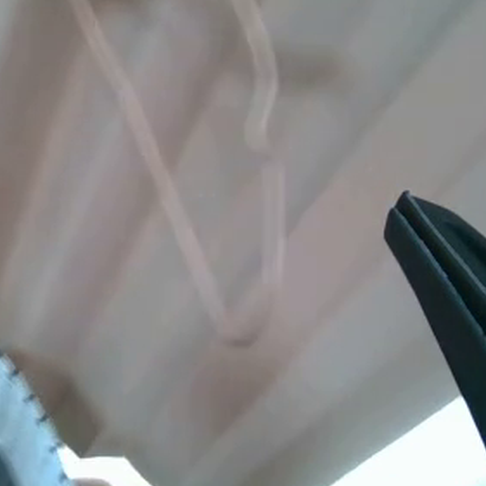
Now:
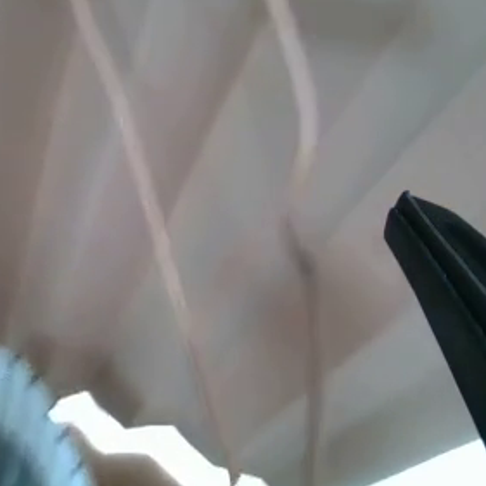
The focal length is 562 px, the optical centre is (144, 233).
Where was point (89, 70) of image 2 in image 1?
[82, 100]
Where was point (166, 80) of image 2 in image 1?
[145, 112]
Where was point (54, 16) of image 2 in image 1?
[59, 53]
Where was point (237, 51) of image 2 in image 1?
[203, 89]
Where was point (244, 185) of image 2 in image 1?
[204, 210]
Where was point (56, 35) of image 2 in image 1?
[58, 69]
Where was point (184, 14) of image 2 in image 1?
[163, 57]
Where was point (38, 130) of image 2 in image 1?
[32, 153]
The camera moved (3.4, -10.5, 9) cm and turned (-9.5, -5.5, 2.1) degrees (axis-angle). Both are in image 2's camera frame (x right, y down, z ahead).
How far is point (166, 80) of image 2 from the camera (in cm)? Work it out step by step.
Same point in image 1: (145, 112)
Lens distortion: small
Corrected for the turn = (145, 112) rotated by (9.5, 5.5, -2.1) degrees = (194, 8)
Parallax in y = 8 - 80 = -72 px
Pixels from centre = 8 - 233 = -225 px
Depth = (focal length · move down - pixels from centre · move ahead) / parallax = (562 · (-10.5) - (-225) · 9) / (-72) = (-5901 - (-2025)) / (-72) = -3876 / (-72) = 53.8 cm
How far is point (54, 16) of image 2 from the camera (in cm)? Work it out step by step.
Same point in image 1: (59, 53)
Lens distortion: small
Corrected for the turn = (59, 53) rotated by (9.5, 5.5, -2.1) degrees = (101, -51)
Parallax in y = -51 - 16 = -67 px
Pixels from centre = -51 - 233 = -284 px
Depth = (focal length · move down - pixels from centre · move ahead) / parallax = (562 · (-10.5) - (-284) · 9) / (-67) = (-5901 - (-2556)) / (-67) = -3345 / (-67) = 49.9 cm
